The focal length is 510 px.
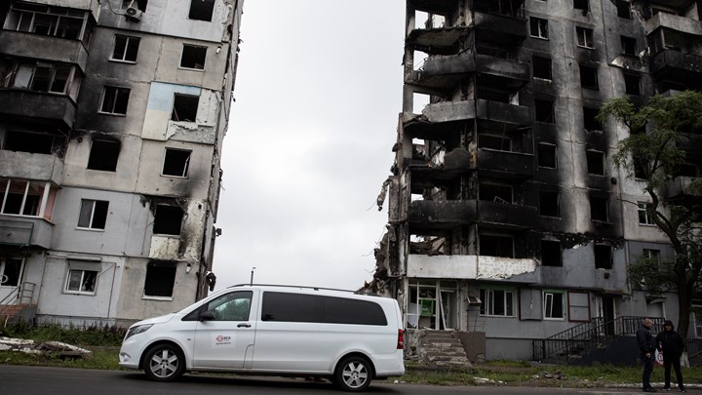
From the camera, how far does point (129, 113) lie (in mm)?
26891

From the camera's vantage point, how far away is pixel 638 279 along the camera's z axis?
77.9 feet

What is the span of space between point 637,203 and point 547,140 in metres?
6.70

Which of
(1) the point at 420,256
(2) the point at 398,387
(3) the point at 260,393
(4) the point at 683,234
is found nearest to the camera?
(3) the point at 260,393

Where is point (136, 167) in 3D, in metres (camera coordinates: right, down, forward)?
(-10.97, -1.55, 26.19)

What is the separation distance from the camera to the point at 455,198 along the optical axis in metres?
31.0

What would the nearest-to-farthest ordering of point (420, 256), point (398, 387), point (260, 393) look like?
point (260, 393) < point (398, 387) < point (420, 256)

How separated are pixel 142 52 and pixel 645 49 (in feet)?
107

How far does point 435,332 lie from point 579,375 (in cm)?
831

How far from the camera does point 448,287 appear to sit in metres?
28.3

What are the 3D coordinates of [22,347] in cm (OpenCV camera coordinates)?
(-893, 409, 1391)

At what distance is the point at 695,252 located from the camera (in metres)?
21.7

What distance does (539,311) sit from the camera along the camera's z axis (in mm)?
28422

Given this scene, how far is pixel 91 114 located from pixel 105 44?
13.9ft

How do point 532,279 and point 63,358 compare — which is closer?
point 63,358

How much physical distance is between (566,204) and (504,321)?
26.8 feet

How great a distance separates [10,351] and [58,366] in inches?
95.4

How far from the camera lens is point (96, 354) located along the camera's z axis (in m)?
15.9

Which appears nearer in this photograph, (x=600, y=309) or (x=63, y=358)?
(x=63, y=358)

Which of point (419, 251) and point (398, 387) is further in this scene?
point (419, 251)

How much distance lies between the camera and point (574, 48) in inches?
1320

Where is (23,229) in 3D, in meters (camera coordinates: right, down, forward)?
(-14.85, 1.46, 23.19)

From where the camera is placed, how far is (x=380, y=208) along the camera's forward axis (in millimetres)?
31578
